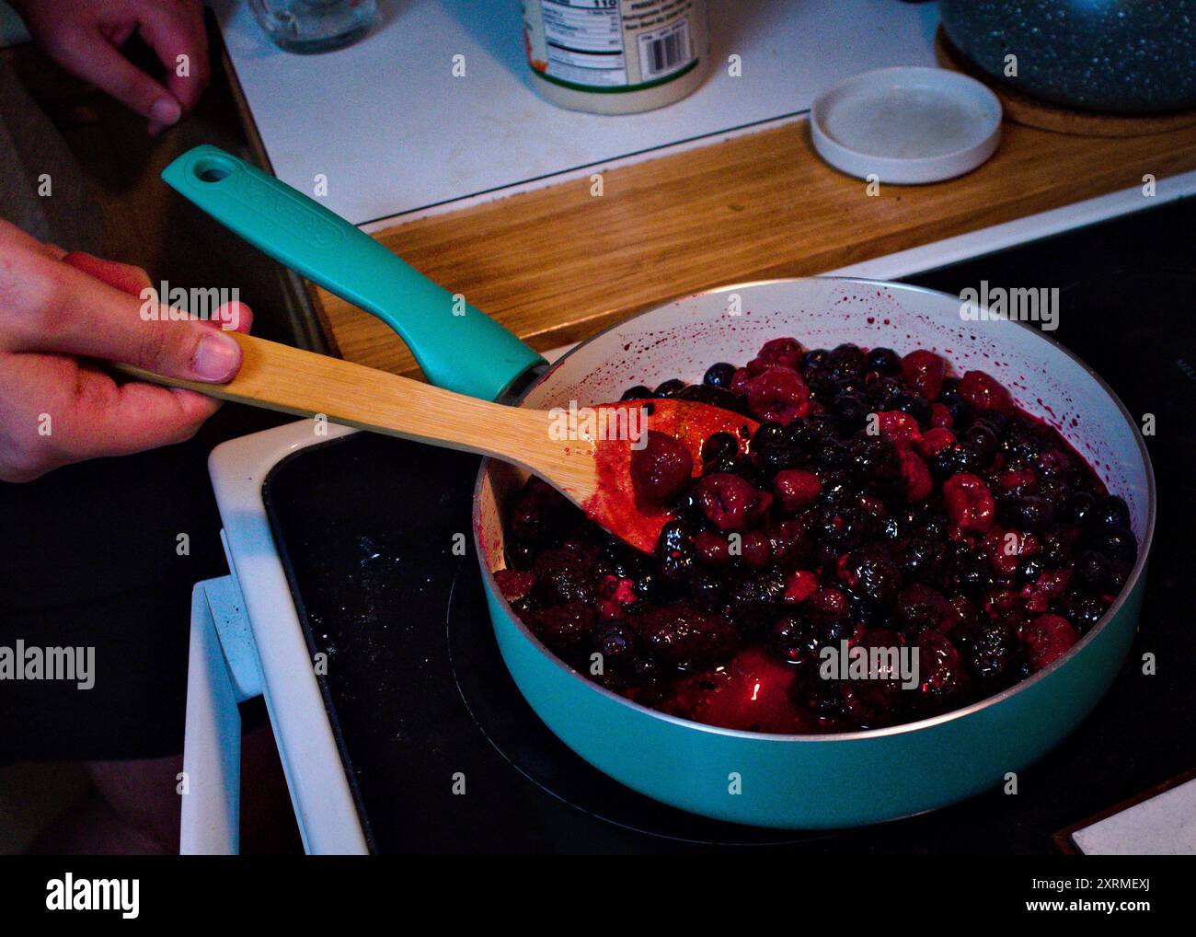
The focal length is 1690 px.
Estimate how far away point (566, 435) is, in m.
0.613
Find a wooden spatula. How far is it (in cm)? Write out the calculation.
Pixel: (479, 427)
Endpoints: (116, 365), (742, 437)
Apparent span = sqrt((742 - 116)^2 + (437 - 365)^2) = 630 px
Physical span ≈ 22.7 cm
Depth = focal length * physical span / apparent span = 1690 * 22.7 / 630 = 60.9 cm
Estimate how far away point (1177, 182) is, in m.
0.772
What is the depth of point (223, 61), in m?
0.930
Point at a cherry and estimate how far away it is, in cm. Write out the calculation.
Pixel: (661, 467)
Endpoints: (650, 501), (670, 435)
Apparent span = sqrt((670 - 650)^2 + (501 - 435)^2) = 69 px
Physical span ≈ 2.4 cm
Depth = focal length * physical span / apparent span = 1690 * 2.4 / 69 = 58.8 cm
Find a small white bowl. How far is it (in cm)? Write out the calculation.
Pixel: (905, 123)
Endpoints: (810, 126), (999, 123)
Apparent span = sqrt((999 - 810)^2 + (126 - 123)^2) = 189 px
Physical span ≈ 9.0 cm
Depth = focal length * physical span / apparent span = 1690 * 9.0 / 189 = 80.5 cm
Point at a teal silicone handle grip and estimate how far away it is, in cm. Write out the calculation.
Pixel: (355, 271)
Endpoints: (176, 159), (517, 375)
Apparent span = sqrt((517 - 176)^2 + (375 - 159)^2) = 404 px
Physical span ≈ 15.5 cm
Depth = focal length * physical span / apparent span = 1690 * 15.5 / 404 = 64.8 cm
